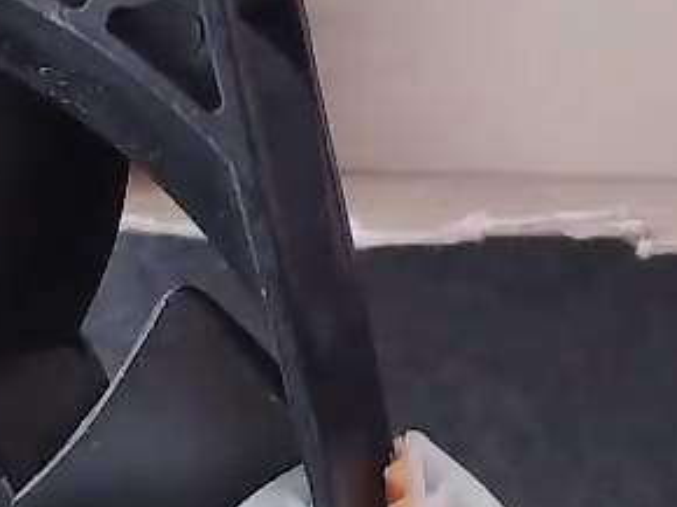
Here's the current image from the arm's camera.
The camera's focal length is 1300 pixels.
How far does the camera sit from the surface at (x=407, y=146)?
11.5in.
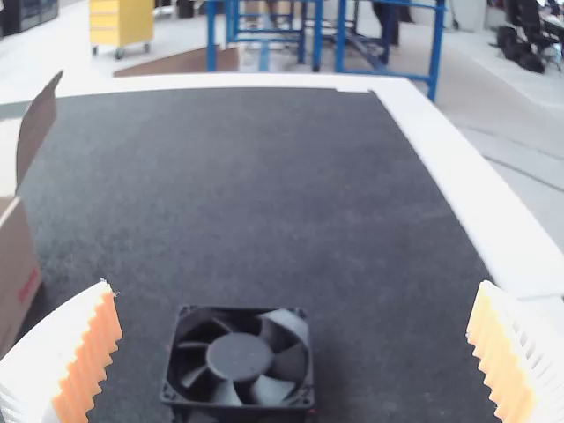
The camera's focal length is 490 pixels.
How far does the camera sit from the surface at (x=544, y=188)?
96.2in.
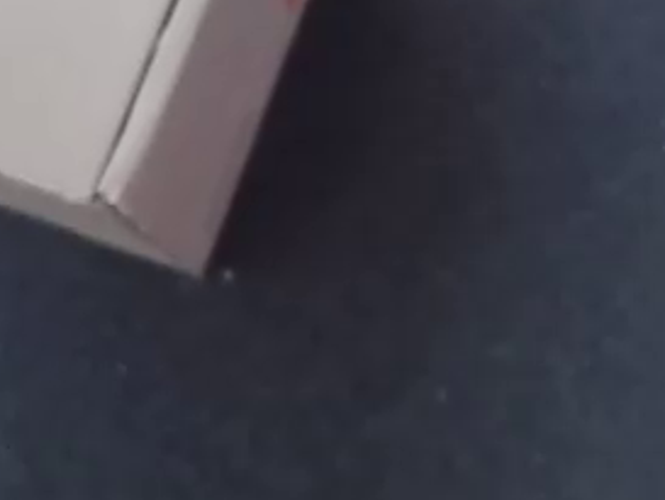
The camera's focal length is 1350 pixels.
How far does the camera sit from the surface at (x=532, y=135)?
13.7in.
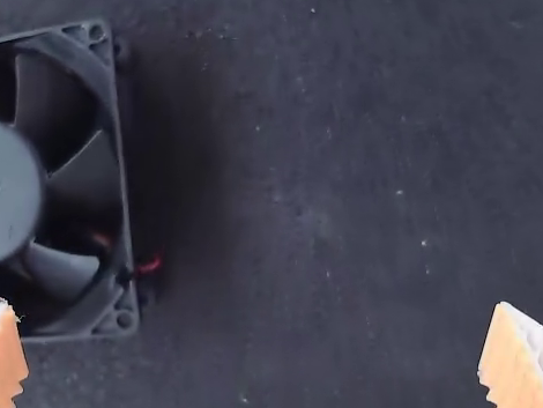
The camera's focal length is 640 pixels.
How far does the camera sit from the surface at (x=67, y=391)?
8.4in.
